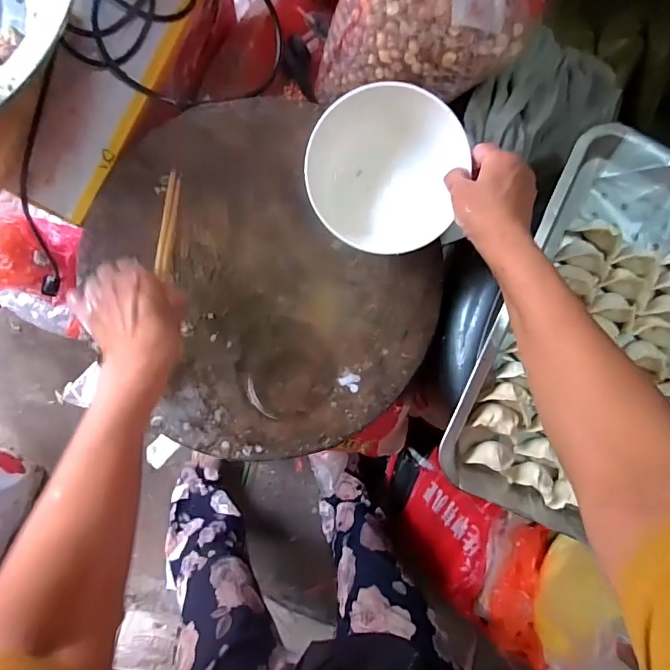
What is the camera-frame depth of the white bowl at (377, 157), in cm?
44.8
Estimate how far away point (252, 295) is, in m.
0.464
